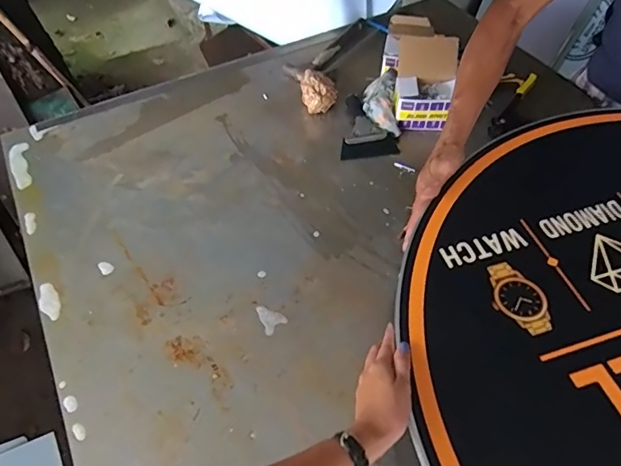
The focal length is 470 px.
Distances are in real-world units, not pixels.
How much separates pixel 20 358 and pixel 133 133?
102.3cm

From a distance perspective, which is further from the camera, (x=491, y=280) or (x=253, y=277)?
(x=253, y=277)

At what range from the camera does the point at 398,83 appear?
1016 mm

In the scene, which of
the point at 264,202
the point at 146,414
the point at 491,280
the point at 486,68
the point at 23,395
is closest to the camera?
the point at 491,280

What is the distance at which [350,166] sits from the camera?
971 mm

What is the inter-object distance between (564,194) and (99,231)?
2.604ft

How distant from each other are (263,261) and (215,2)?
4.220 ft

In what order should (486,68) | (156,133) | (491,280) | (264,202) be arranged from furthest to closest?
1. (156,133)
2. (264,202)
3. (486,68)
4. (491,280)

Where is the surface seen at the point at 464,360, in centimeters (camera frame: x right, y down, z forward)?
(18.1, 14.9, 55.1)

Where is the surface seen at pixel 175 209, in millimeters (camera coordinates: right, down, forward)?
(-261, -45, 909)

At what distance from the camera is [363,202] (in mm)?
902

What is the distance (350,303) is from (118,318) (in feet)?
1.25

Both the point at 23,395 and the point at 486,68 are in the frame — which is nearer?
the point at 486,68

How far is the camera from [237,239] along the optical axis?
858 millimetres

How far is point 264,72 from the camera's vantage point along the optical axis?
1168 millimetres

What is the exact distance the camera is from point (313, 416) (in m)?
0.66

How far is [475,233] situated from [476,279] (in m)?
0.07

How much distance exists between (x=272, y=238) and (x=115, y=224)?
0.995ft

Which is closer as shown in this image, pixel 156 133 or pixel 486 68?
pixel 486 68

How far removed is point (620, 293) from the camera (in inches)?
23.62

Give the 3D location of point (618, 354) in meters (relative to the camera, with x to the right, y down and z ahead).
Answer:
(0.361, 0.142, 0.550)

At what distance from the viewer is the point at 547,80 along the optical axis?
45.10 inches

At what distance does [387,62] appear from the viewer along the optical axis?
1.08 meters
